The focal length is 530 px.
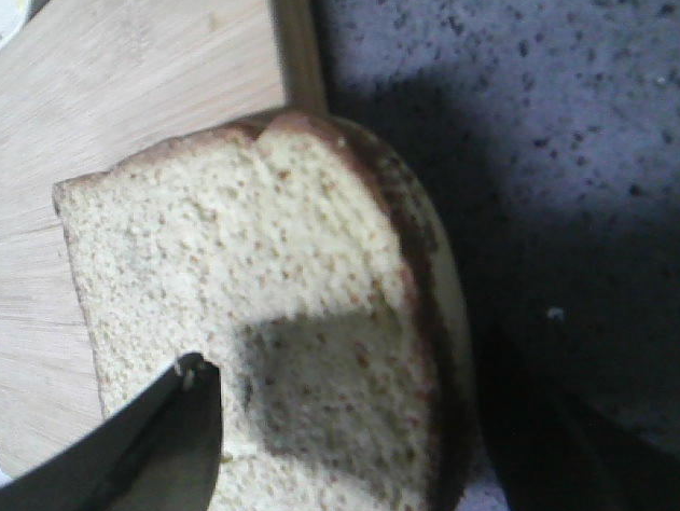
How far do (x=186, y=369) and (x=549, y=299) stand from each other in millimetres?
78

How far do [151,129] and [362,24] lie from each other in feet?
0.268

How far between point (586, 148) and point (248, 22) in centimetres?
8.9

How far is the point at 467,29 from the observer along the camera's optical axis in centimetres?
11.9

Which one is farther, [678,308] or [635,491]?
[678,308]

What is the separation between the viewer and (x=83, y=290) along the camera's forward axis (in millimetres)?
185

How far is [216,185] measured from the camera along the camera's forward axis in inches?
5.01

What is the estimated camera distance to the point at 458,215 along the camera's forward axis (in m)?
0.127

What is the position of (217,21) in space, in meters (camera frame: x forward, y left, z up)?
(0.146, 0.034, 0.065)

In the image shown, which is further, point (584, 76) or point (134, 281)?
point (134, 281)

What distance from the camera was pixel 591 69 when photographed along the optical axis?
105 mm

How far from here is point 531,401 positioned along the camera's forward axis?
0.290 feet

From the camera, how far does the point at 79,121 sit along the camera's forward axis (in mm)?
206

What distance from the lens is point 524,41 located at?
0.112 metres

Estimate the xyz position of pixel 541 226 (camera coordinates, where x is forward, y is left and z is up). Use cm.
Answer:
(11.6, -4.4, 0.6)

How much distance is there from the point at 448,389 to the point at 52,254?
20.8 centimetres

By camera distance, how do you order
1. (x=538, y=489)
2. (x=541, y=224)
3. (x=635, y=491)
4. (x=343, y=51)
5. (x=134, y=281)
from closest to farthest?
1. (x=635, y=491)
2. (x=538, y=489)
3. (x=541, y=224)
4. (x=343, y=51)
5. (x=134, y=281)

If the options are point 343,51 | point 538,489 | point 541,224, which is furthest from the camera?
point 343,51

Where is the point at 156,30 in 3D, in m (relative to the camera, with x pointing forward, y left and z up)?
(0.164, 0.057, 0.070)

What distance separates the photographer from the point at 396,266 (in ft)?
0.327

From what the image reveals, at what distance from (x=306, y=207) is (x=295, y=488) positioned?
6.7 cm

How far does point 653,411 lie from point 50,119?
23.3cm

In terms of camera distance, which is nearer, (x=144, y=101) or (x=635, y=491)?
(x=635, y=491)
